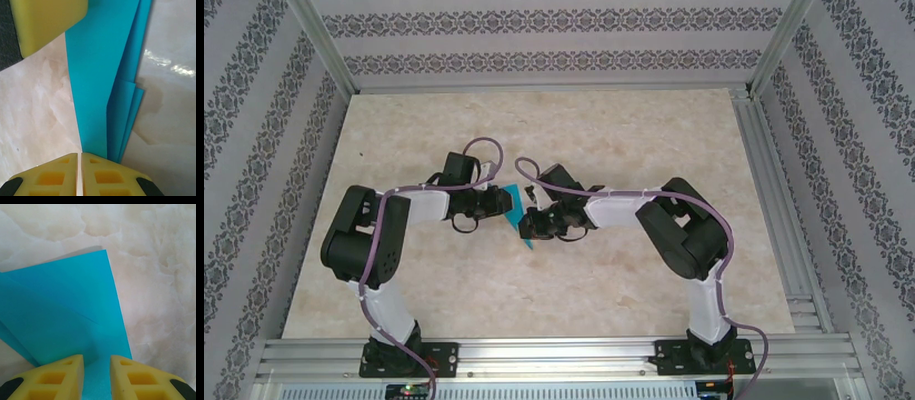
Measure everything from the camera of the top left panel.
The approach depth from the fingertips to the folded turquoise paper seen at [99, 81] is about 1 centimetre.
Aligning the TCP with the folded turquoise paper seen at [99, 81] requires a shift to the right.
